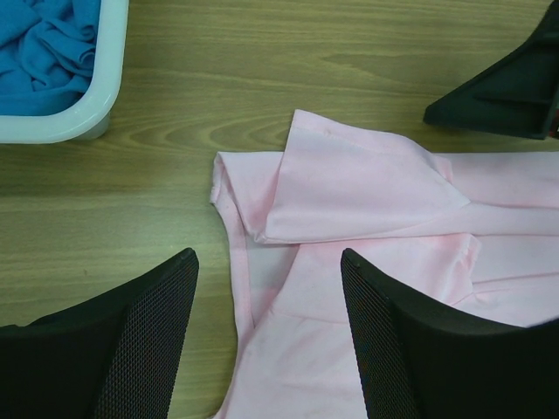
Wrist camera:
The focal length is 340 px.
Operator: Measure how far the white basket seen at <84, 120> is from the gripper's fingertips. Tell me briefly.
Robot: 11.6 cm.
